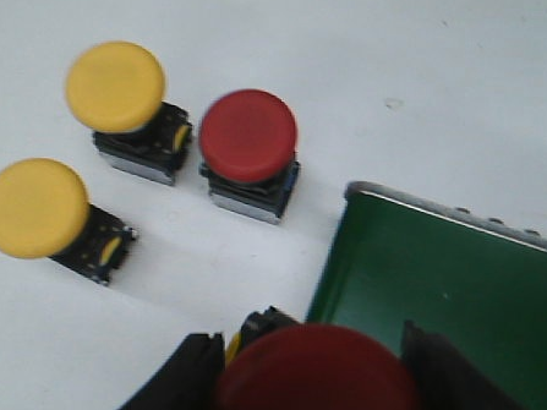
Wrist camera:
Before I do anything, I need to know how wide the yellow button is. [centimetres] roughly 3.8 cm
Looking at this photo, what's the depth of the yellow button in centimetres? roughly 23.3 cm
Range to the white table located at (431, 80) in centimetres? roughly 31.9 cm
